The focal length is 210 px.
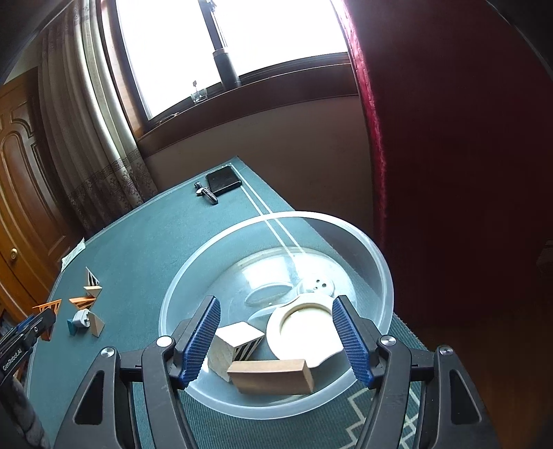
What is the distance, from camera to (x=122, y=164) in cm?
77.0

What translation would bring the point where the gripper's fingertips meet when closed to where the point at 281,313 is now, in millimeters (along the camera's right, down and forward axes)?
(2, 23, 42)

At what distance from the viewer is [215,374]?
161 millimetres

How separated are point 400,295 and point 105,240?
0.949 meters

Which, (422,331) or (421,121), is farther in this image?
(422,331)

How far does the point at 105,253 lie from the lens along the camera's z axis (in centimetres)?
42.0

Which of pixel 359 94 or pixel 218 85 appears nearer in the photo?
pixel 359 94

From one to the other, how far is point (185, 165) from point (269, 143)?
0.406 m

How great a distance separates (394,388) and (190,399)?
7.12 inches

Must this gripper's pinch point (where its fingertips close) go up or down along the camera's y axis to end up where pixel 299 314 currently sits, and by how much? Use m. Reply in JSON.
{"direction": "down", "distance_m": 0.024}

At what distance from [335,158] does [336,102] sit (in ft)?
0.661

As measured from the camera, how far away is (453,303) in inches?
20.06

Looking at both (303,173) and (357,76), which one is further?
(303,173)

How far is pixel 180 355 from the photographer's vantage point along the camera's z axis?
0.066m

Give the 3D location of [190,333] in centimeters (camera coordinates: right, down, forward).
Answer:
(-3.6, 3.8, 7.7)

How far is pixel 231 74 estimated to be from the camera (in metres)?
0.582

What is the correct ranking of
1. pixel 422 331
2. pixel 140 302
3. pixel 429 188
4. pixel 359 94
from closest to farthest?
pixel 140 302, pixel 429 188, pixel 359 94, pixel 422 331

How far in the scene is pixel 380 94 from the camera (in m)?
0.311

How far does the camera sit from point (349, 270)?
0.697 feet

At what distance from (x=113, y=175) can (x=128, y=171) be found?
0.102 meters

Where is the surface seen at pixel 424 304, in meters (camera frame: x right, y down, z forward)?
(0.497, 0.212, 0.575)

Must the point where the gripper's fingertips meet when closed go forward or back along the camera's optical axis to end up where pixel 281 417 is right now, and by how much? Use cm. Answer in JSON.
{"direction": "back", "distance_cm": 3.0}

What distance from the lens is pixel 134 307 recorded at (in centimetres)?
25.3

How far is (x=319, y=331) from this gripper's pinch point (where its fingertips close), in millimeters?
51

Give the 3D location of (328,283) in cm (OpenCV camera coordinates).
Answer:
(5.2, 4.1, 20.8)

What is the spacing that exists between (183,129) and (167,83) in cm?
30.3

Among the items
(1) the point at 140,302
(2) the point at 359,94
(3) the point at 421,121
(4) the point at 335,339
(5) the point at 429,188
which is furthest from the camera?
(2) the point at 359,94
